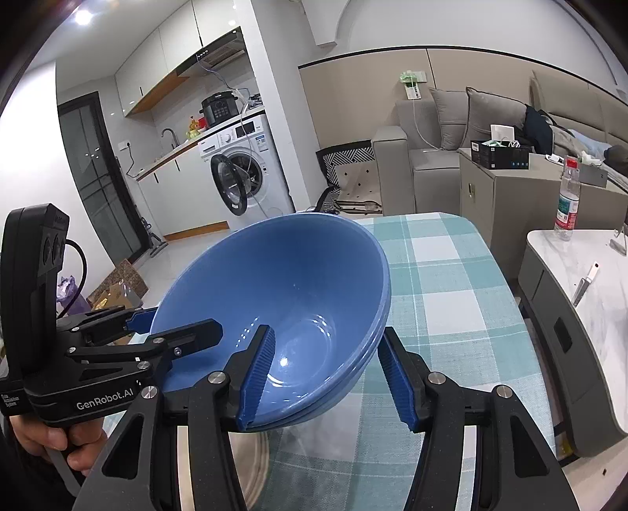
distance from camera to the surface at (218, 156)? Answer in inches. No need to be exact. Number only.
53

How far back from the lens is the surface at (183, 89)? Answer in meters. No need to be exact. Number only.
1.67

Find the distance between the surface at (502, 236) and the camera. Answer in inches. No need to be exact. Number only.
23

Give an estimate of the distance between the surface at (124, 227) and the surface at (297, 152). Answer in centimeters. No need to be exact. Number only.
206

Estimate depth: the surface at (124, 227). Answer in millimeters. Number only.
1898

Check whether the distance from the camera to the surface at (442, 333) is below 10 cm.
no

